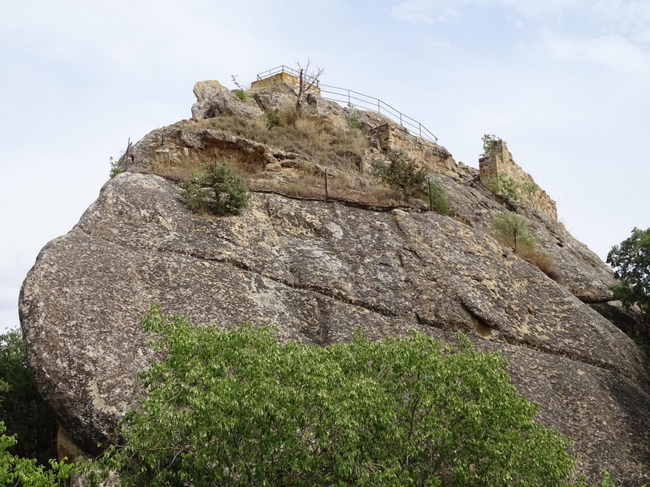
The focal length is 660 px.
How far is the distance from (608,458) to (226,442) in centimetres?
785

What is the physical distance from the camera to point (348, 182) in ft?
75.5

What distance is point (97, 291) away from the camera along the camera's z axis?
12242mm

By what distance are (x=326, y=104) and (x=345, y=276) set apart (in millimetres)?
18339

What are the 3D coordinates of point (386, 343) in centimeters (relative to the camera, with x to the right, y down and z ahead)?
(92, 150, 992)

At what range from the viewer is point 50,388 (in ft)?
33.8

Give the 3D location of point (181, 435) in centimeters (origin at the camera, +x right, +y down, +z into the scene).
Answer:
(-189, 254, 877)

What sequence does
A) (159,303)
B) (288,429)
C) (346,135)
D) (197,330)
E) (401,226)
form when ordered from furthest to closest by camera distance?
(346,135)
(401,226)
(159,303)
(197,330)
(288,429)

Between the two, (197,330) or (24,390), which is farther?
(24,390)

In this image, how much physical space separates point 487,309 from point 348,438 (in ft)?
26.0

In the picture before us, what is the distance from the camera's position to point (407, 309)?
48.9 feet

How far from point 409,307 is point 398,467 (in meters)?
6.82

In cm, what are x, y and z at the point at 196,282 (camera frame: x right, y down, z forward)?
(-264, 79, 1364)

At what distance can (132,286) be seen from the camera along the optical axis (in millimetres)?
12812

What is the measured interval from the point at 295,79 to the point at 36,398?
21.1 metres

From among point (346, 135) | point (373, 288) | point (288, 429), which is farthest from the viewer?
point (346, 135)

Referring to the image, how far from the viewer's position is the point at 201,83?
3027cm

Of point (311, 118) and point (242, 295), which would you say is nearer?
point (242, 295)

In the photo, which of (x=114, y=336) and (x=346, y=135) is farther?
(x=346, y=135)

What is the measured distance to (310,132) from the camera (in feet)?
91.0

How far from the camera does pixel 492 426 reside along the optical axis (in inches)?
358

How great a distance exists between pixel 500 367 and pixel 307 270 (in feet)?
19.9

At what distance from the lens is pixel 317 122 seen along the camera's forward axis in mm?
29328
